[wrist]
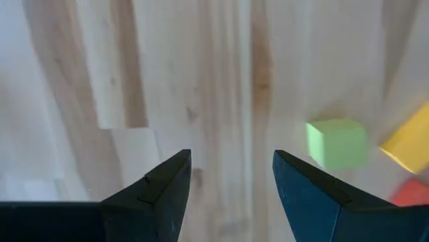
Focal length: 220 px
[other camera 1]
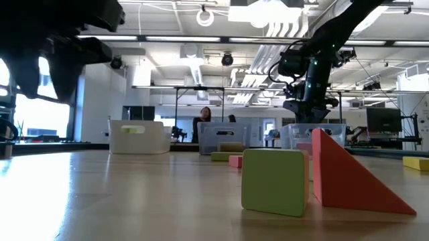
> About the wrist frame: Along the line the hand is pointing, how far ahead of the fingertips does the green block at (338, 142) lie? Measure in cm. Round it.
5 cm
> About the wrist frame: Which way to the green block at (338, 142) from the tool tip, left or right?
Right
